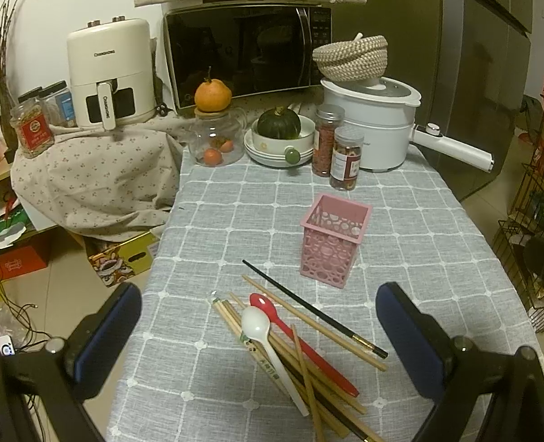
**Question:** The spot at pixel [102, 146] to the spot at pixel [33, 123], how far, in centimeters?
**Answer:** 22

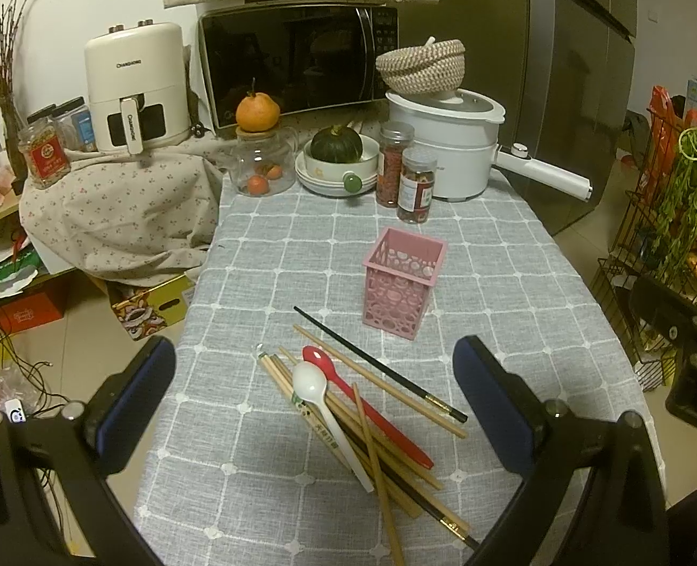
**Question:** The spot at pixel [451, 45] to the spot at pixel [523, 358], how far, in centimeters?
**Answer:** 49

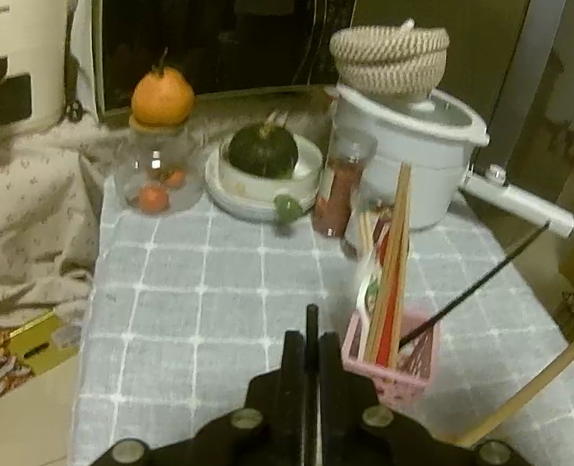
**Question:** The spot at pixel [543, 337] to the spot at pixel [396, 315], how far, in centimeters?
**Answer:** 29

